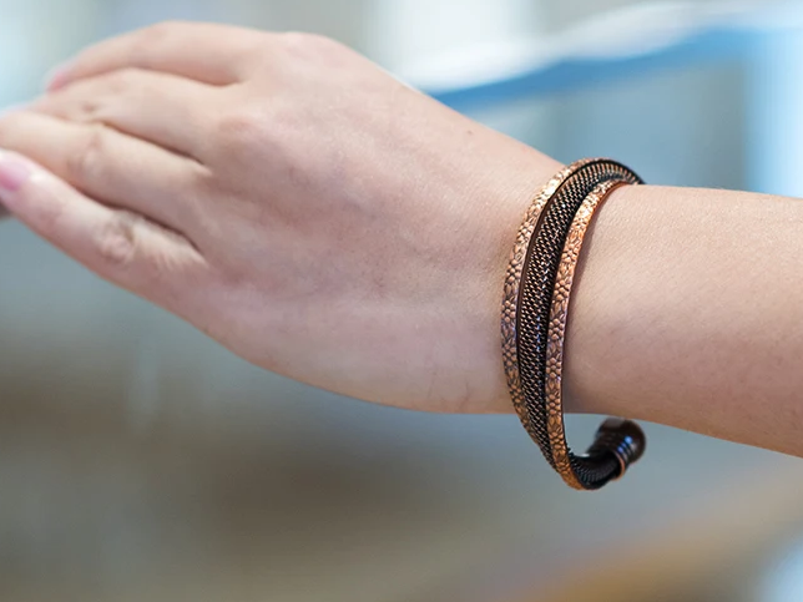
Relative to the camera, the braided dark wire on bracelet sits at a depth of 45.9 centimeters.
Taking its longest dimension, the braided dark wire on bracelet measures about 6.6 centimeters.
